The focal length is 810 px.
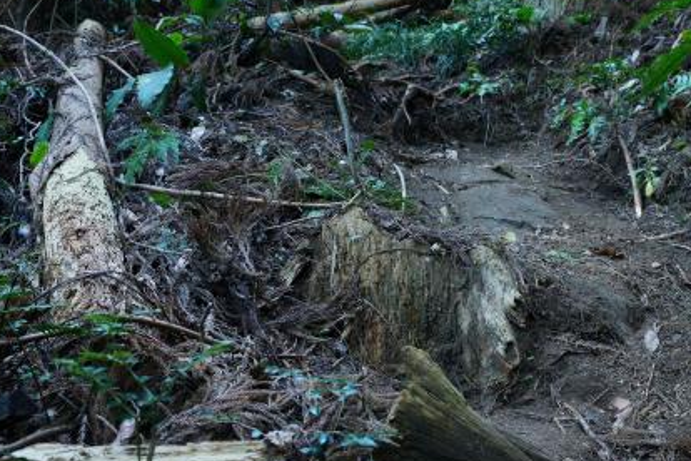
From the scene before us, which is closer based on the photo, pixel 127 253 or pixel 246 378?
pixel 246 378

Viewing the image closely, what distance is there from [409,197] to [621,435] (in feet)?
6.07

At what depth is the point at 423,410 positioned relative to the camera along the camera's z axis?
2.68 metres

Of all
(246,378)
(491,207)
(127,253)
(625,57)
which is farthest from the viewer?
(625,57)

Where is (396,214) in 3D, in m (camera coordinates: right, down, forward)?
(0.26, -0.08, 4.11)

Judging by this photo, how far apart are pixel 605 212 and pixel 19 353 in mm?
3570

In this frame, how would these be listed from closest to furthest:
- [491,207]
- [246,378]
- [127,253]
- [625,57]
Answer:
[246,378] → [127,253] → [491,207] → [625,57]

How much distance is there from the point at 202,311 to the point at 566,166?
10.5 ft

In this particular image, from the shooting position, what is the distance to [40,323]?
2.85 metres

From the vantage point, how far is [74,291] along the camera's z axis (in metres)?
3.15

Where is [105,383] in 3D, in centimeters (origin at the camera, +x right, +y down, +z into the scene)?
(-67, 43, 233)

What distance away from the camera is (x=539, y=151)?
603 cm

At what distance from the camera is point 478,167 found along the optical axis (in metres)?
5.68

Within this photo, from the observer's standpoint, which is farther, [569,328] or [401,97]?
[401,97]

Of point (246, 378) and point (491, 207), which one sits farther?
point (491, 207)

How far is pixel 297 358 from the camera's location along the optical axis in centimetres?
318

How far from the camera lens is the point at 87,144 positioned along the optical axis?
4.39 meters

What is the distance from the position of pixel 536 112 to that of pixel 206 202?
10.8 feet

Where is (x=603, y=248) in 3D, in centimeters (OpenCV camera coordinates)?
(146, 10, 445)

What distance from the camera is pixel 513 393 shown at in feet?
11.9

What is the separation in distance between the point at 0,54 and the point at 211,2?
1.52 metres

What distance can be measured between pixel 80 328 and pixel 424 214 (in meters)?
2.35

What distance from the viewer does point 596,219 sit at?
4921 millimetres
